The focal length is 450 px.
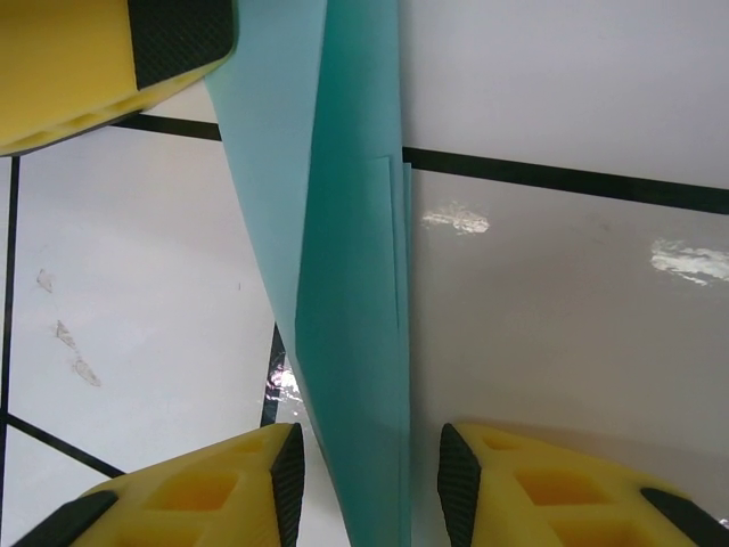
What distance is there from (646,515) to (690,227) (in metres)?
0.05

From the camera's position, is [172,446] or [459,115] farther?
[172,446]

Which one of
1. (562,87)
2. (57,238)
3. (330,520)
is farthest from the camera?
(57,238)

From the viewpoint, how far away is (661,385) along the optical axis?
0.08 m

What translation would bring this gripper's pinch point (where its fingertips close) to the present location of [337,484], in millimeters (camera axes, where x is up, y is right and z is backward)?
(-12, -8, -7)

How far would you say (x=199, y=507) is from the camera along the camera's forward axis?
72 mm

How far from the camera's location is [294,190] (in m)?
0.10

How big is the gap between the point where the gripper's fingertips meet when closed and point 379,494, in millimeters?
12

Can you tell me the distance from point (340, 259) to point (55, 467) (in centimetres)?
12.2

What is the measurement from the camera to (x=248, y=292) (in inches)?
4.24

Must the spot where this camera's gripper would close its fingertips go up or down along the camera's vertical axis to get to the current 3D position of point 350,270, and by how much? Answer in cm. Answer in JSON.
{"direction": "up", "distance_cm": 3.6}

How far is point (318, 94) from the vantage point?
0.09 metres

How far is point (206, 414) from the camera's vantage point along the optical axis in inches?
4.57

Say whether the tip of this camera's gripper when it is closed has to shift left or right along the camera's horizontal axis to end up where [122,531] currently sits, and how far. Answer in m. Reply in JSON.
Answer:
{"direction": "left", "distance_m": 0.033}

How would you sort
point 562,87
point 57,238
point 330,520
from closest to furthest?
point 562,87 → point 330,520 → point 57,238

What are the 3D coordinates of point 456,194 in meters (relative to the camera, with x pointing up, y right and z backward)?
(0.016, 0.018, -0.088)

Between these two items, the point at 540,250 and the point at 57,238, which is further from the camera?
the point at 57,238

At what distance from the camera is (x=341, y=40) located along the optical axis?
9.1cm

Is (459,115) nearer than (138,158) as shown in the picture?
Yes

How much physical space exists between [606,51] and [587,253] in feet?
0.11

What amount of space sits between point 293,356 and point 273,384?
0.039ft

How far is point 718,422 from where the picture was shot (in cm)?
7.5

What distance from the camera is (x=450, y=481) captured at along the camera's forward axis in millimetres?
89

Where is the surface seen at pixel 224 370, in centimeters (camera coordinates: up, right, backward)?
(-2.3, -3.5, -11.3)

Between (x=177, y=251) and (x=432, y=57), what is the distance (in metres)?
0.08

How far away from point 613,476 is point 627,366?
0.02 metres

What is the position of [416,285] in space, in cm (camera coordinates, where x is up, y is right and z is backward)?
(-0.1, 1.1, -9.2)
